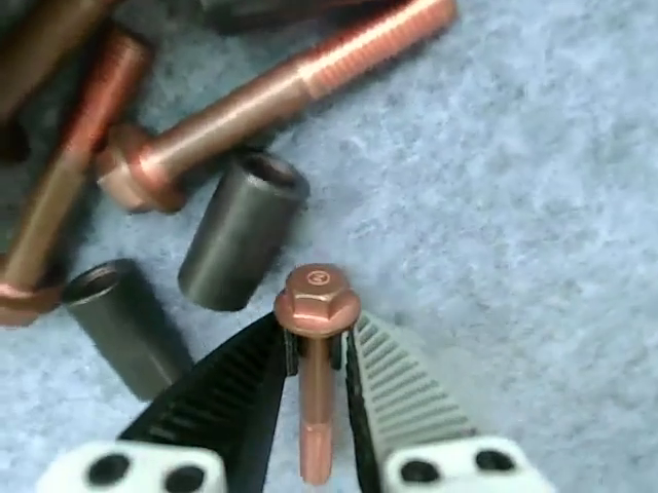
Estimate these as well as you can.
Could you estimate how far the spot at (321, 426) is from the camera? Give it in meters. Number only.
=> 0.125
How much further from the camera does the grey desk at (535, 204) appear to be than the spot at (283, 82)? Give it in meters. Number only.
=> 0.021
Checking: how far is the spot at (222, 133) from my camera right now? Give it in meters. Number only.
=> 0.088
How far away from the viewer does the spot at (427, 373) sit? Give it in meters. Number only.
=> 0.096
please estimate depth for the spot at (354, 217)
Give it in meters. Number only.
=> 0.108
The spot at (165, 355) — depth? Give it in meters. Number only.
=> 0.116
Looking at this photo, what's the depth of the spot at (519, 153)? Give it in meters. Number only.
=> 0.099
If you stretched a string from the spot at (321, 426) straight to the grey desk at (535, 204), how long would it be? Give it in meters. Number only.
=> 0.078
